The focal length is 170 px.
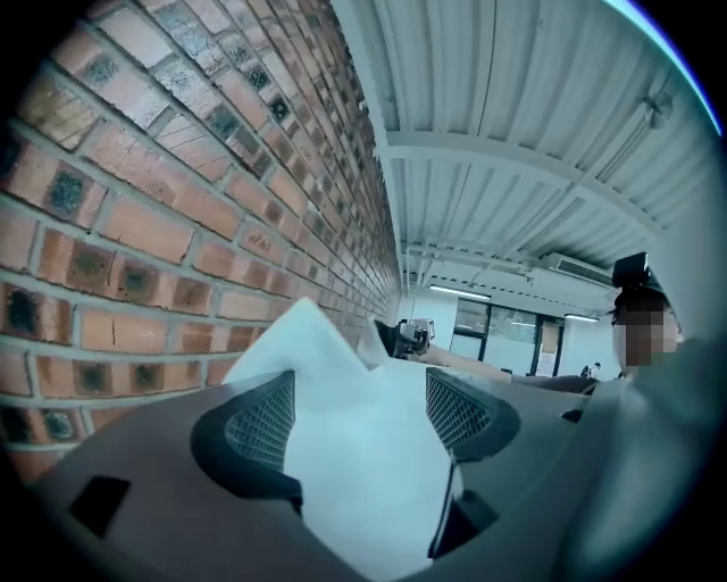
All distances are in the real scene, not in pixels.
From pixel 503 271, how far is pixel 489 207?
119.9 cm

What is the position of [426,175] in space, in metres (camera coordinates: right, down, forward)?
(0.554, -0.992, 1.285)

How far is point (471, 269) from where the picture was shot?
2.823 meters

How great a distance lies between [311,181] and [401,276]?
2.881m

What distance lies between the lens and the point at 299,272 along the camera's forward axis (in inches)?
15.68

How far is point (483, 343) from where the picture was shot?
369.3cm

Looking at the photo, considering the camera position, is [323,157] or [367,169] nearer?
[323,157]

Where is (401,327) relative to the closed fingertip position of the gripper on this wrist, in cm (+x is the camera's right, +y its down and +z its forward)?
(8.5, 4.1, 29.1)

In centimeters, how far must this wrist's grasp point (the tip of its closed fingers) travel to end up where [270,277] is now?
29.0

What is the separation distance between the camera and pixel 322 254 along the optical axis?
479 mm

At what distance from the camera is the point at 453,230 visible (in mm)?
1957

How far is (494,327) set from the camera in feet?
12.152

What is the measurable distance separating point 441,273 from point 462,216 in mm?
2067

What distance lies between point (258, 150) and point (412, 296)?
13.562 ft

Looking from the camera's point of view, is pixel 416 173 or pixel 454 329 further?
pixel 454 329

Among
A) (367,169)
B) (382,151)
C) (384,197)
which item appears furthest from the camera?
(384,197)

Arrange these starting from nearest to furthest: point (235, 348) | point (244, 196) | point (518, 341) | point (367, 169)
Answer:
point (244, 196), point (235, 348), point (367, 169), point (518, 341)

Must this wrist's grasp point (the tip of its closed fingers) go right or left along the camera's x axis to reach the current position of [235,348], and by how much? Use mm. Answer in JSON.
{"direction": "left", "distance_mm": 234}

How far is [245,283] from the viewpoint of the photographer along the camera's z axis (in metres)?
0.262

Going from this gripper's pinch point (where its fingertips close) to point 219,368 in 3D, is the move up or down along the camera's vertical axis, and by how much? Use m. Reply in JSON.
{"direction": "down", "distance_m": 0.081}

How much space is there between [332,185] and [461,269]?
3268 mm

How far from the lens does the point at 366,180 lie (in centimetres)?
67.1

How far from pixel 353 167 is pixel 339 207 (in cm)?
18.6

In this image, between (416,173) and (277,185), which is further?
(416,173)

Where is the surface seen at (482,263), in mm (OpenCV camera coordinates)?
(1702, -370, 2146)

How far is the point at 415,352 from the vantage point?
0.409 metres

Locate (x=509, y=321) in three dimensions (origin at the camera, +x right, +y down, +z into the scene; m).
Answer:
(3.825, 0.842, 3.636)
